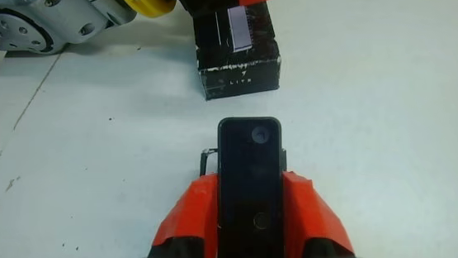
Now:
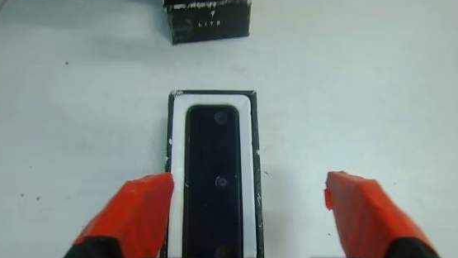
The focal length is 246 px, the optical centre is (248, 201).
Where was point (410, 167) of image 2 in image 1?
[452, 222]
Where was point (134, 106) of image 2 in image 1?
[168, 159]
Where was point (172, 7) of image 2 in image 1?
[206, 70]
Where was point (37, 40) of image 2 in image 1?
[86, 97]
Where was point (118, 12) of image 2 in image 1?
[158, 71]
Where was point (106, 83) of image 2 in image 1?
[145, 138]
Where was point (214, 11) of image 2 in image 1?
[246, 71]
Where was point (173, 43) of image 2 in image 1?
[207, 99]
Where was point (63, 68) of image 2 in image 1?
[107, 124]
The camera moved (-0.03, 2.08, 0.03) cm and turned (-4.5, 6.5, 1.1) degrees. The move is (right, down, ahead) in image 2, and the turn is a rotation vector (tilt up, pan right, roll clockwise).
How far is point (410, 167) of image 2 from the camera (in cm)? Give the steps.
Same point in image 1: (452, 222)
Lens distortion: small
Corrected for the turn = (452, 222) rotated by (4.5, -6.5, -1.1) degrees = (408, 198)
Parallax in y = 198 - 167 = 31 px
Pixels from centre = 198 - 201 = -3 px
Depth = (focal length * move down - pixels from centre * move ahead) / parallax = (246 * 2.08 - (-3) * 0.03) / 31 = (511.68 - (-0.09)) / 31 = 511.77 / 31 = 16.5 cm
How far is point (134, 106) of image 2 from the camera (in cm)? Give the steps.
Same point in image 1: (168, 159)
Lens distortion: small
Corrected for the turn = (168, 159) rotated by (4.5, -6.5, -1.1) degrees = (133, 138)
Parallax in y = 138 - 106 = 32 px
Pixels from centre = 138 - 201 = -63 px
Depth = (focal length * move down - pixels from centre * move ahead) / parallax = (246 * 2.08 - (-63) * 0.03) / 32 = (511.68 - (-1.89)) / 32 = 513.57 / 32 = 16.0 cm
